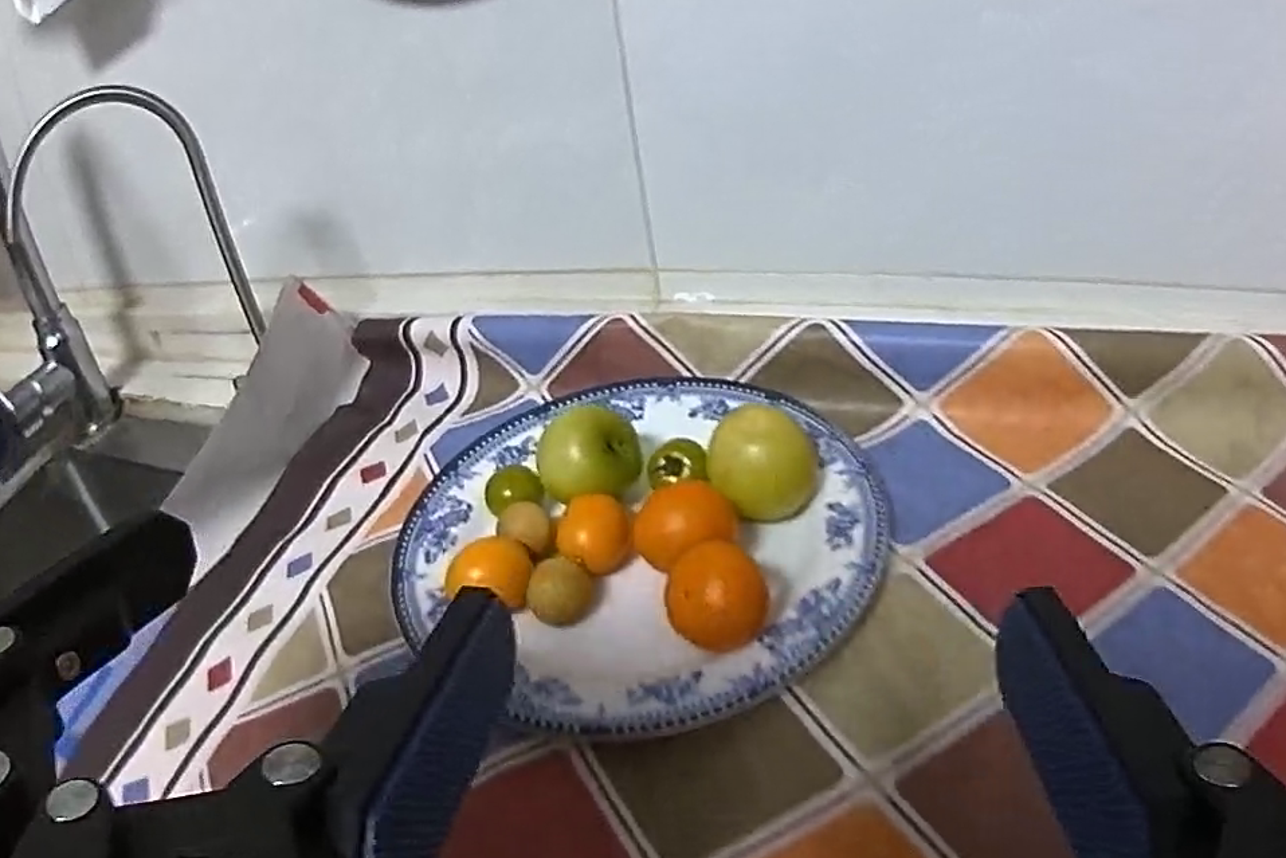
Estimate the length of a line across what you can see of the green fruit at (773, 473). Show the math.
Actual size ≈ 5.1 cm
Opposite edges: (722, 419), (803, 505)
Size in pixels = √((803 − 722)² + (505 − 419)²) = 118 px
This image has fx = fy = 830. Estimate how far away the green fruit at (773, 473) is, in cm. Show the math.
Depth = focal length × actual size / size in pixels = 830 × 5.1 / 118 = 35.9 cm
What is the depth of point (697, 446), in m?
0.379
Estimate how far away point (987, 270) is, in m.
0.418
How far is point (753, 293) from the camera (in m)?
0.452
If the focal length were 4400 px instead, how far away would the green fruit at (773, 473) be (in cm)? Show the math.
Depth = focal length × actual size / size in pixels = 4400 × 5.1 / 118 = 190.2 cm
